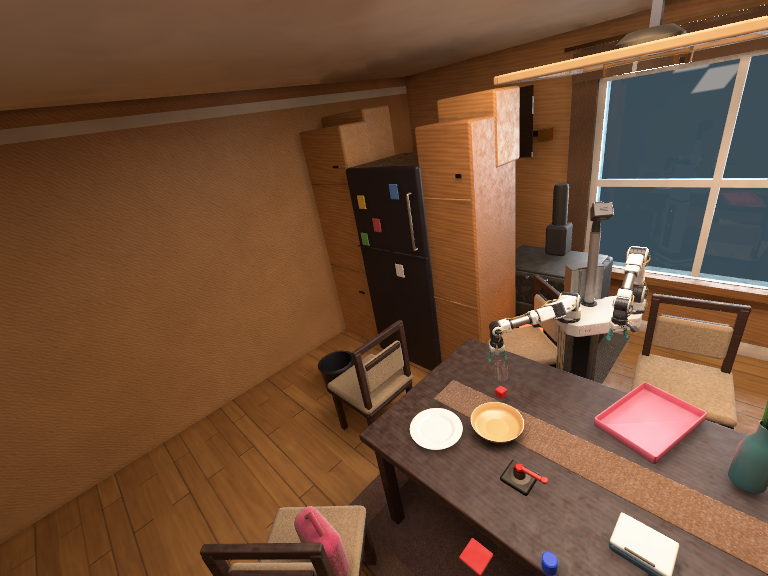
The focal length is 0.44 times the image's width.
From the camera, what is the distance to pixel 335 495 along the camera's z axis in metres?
2.486

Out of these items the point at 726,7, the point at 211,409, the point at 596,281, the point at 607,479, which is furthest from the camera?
the point at 211,409

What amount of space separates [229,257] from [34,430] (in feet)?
6.070

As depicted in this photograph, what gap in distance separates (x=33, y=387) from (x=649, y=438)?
3.809 metres

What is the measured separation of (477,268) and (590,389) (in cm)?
106.3

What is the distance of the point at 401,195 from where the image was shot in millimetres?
2799

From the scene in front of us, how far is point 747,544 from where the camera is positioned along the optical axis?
4.074ft

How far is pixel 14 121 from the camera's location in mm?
2198

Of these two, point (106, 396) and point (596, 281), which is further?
point (106, 396)

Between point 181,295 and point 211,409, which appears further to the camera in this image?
point 211,409

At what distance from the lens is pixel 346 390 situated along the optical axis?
271.2cm

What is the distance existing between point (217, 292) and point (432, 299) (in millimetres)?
1961

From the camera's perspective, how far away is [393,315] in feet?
11.609

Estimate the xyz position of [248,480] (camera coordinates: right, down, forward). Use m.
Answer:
(-1.031, 1.465, 2.710)

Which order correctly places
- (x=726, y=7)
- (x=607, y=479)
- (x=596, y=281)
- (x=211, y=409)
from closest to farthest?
1. (x=607, y=479)
2. (x=596, y=281)
3. (x=726, y=7)
4. (x=211, y=409)

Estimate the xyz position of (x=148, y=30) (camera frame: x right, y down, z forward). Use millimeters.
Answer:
(-829, -906, 1254)

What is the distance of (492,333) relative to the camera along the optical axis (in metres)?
1.831

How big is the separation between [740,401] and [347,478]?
9.717 feet

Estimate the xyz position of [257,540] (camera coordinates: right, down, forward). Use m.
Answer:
(-0.814, 1.625, 2.292)

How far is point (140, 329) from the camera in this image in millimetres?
2903

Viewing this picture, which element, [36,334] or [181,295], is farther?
[181,295]

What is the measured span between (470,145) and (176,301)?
8.725ft

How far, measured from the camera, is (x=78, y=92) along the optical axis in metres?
2.032
